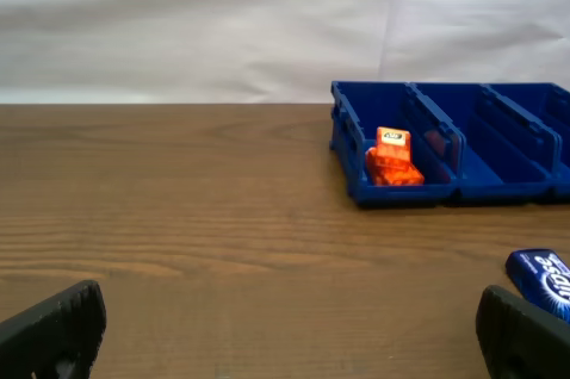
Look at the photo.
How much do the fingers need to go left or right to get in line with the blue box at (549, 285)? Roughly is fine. right by 19 cm
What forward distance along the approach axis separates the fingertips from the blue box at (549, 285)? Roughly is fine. 16 cm
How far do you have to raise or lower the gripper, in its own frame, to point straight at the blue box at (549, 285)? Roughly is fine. down by 13 cm
